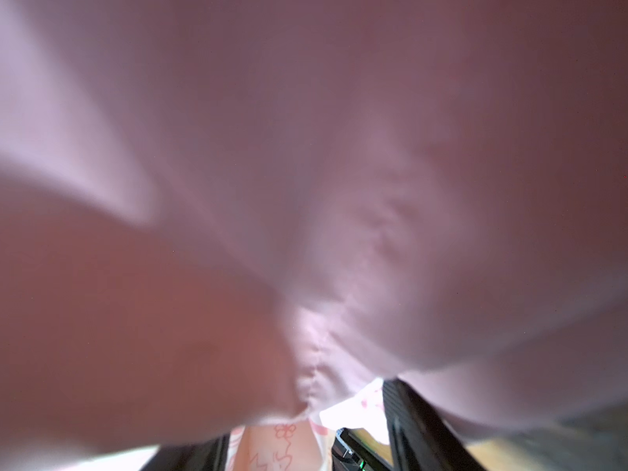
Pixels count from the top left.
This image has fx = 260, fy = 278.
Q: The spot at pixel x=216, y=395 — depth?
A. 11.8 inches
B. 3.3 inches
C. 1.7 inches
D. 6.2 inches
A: B
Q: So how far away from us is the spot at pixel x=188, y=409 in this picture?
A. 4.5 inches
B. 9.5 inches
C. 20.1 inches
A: A
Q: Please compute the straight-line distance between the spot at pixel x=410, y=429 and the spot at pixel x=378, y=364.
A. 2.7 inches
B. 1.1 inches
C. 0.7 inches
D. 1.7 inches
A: A
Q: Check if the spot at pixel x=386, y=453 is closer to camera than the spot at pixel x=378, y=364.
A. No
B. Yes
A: A
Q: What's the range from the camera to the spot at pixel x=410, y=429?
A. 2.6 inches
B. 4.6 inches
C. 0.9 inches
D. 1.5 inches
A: A
